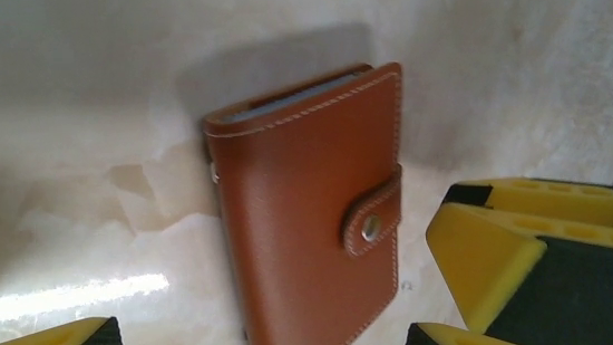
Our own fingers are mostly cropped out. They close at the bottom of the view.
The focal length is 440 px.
The forward distance from the fingertips along the gripper's axis to the holder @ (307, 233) is 48 millimeters.
To line up with the holder, the gripper must shift right.
